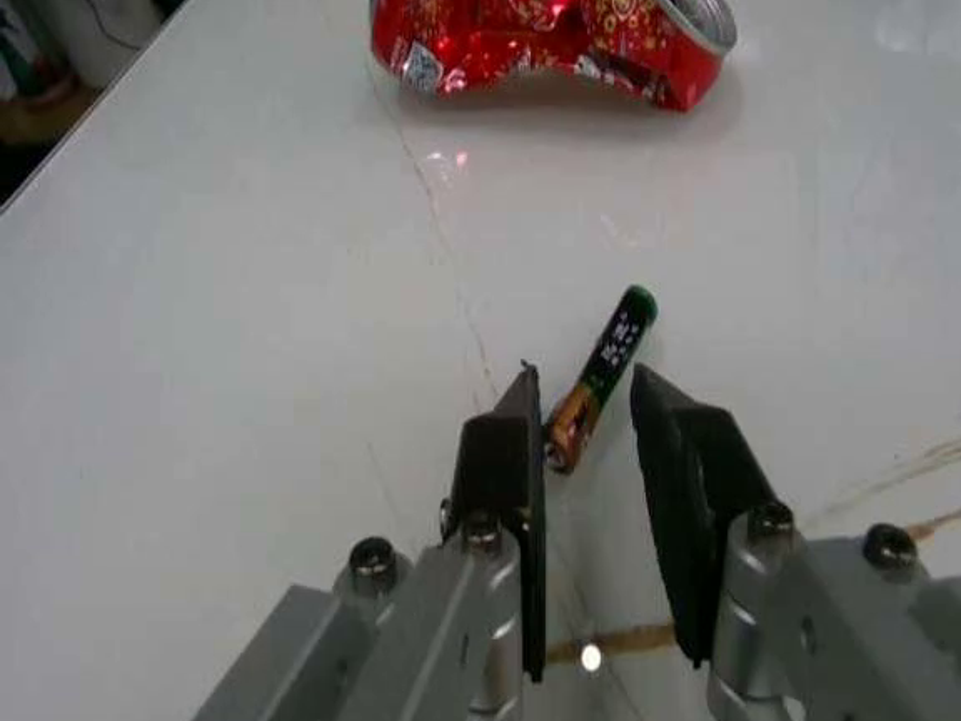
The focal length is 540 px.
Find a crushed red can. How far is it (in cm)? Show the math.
Position in the image: (551, 45)
Endpoints: (374, 55), (726, 55)
Apparent span = 726 - 374 = 352 px
Actual span ≈ 12.4 cm
Distance = focal length * actual span / apparent span = 540 * 12.4 / 352 = 19.0 cm
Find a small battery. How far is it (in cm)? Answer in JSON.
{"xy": [598, 378], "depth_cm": 12.7}
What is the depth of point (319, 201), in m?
0.18
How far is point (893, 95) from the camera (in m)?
0.18
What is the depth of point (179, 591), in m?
0.12
